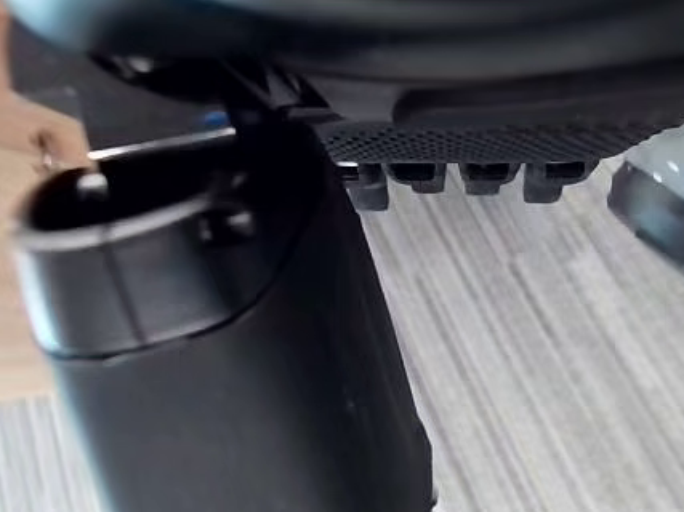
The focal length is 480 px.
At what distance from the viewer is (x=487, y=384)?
1.852 ft

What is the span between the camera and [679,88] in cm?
5.0

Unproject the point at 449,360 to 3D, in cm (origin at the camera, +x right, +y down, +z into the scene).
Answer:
(13.7, 13.6, 60.1)

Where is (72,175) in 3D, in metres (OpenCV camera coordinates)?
(-0.024, -0.007, 0.049)

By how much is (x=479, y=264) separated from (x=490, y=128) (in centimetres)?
54.8

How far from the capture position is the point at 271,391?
46mm

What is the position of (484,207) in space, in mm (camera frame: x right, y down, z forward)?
(179, -61, 595)

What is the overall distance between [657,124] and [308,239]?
5.1cm

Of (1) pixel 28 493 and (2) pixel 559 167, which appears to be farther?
(1) pixel 28 493

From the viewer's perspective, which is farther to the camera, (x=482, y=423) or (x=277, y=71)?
(x=482, y=423)

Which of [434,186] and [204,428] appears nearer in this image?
[204,428]

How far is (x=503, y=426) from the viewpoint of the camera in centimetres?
54.6

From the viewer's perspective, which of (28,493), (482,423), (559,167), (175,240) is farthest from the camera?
(28,493)

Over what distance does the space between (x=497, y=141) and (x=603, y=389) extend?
50.9 centimetres

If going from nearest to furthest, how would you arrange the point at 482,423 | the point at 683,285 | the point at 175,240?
the point at 175,240 < the point at 683,285 < the point at 482,423

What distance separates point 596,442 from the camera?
0.481 metres

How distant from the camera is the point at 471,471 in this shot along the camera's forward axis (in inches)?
22.21

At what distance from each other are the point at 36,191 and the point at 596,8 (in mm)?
52

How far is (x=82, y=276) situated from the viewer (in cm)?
4.2

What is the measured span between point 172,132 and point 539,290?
1.805 ft

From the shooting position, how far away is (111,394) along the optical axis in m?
0.045

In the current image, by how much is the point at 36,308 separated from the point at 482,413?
0.587 m

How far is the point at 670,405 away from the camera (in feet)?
1.454
